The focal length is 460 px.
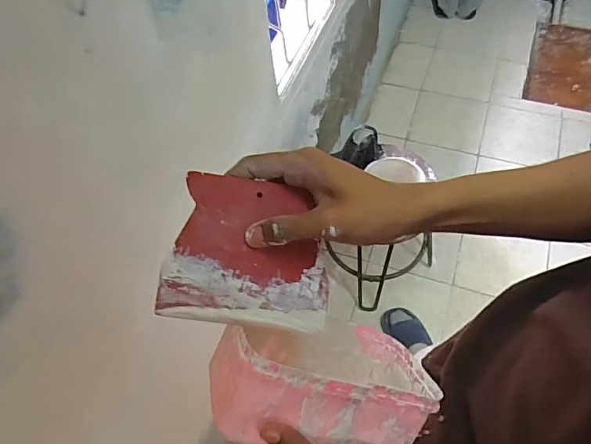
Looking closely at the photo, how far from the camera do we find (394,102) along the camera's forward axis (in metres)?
1.989

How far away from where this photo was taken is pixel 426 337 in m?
1.458

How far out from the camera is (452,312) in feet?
5.007

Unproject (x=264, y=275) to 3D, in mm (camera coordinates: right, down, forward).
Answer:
(-23, 40, 348)

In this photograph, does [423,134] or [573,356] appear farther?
[423,134]

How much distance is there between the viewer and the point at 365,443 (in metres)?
0.365

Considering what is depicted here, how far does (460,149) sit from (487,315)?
1588mm

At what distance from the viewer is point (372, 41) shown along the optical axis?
1706 millimetres

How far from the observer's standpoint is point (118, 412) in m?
0.803

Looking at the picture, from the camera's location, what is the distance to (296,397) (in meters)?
0.335

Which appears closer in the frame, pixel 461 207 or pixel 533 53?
pixel 461 207

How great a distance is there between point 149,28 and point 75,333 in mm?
415

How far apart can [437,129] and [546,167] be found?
5.339ft

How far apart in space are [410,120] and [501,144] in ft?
1.259

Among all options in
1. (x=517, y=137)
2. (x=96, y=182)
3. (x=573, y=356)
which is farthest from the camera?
(x=517, y=137)

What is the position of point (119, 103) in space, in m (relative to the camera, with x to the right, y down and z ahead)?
(-0.209, -0.141, 0.553)

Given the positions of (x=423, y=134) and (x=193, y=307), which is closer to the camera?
(x=193, y=307)

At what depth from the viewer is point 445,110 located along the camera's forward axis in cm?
198.1

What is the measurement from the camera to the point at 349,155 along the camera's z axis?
44.36 inches

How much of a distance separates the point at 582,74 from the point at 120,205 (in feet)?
7.255

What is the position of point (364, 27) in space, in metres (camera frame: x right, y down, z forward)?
(0.240, -0.678, 1.589)

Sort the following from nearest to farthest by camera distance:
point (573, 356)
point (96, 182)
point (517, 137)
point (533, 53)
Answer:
point (573, 356)
point (96, 182)
point (517, 137)
point (533, 53)

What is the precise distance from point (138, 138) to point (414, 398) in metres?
0.451
